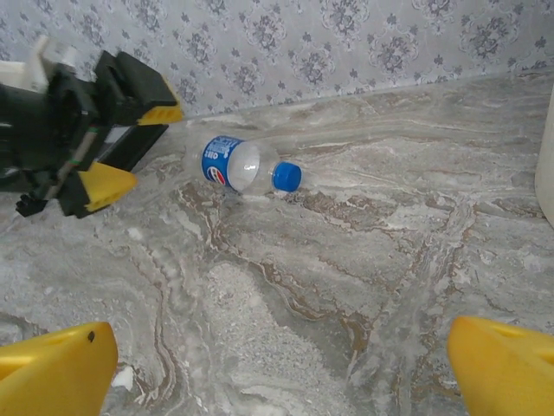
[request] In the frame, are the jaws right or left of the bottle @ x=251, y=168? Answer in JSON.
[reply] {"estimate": "right"}
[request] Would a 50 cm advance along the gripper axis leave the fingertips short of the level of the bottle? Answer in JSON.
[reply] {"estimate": false}
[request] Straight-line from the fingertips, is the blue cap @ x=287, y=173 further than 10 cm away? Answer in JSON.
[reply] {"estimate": true}
